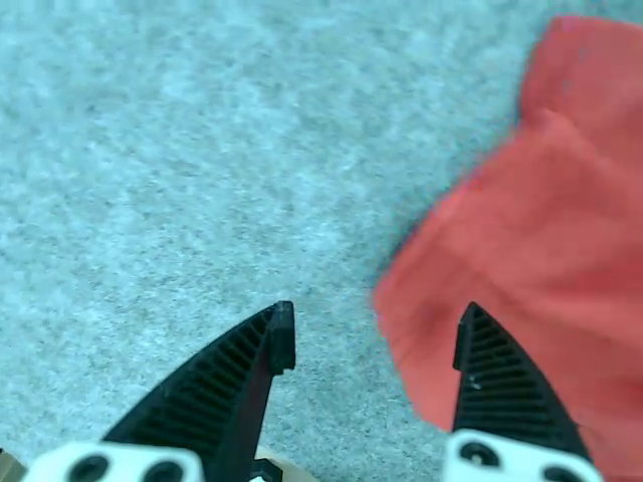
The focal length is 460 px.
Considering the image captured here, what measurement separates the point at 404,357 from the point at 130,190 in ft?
0.40

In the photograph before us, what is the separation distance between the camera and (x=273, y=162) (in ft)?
0.50

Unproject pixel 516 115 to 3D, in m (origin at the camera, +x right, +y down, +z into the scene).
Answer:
(0.065, -0.039, 0.145)

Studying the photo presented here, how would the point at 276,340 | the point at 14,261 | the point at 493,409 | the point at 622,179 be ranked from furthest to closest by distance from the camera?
the point at 14,261
the point at 622,179
the point at 276,340
the point at 493,409

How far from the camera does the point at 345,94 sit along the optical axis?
14.3cm

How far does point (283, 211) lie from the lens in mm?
160

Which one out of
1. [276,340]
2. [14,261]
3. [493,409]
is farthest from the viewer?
[14,261]

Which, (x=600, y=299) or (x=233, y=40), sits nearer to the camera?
(x=233, y=40)

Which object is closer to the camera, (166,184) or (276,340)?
(276,340)

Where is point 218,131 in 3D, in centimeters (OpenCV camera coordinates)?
(-3.0, -3.4, 14.8)

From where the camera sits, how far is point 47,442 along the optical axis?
21.4 cm

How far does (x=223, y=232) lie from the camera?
0.538 ft

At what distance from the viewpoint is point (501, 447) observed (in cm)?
7.4

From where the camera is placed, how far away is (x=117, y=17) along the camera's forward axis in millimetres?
133

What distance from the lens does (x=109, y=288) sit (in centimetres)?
17.5

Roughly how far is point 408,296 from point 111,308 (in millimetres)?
115

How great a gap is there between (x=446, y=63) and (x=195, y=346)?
5.49 inches

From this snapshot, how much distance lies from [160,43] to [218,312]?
0.10 meters

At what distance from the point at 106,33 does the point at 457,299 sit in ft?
0.47

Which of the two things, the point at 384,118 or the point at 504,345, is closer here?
the point at 504,345

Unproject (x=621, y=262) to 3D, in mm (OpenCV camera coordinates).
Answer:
(104, 8, 154)

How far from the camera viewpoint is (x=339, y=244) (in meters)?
0.17

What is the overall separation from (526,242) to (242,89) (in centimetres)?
10.7
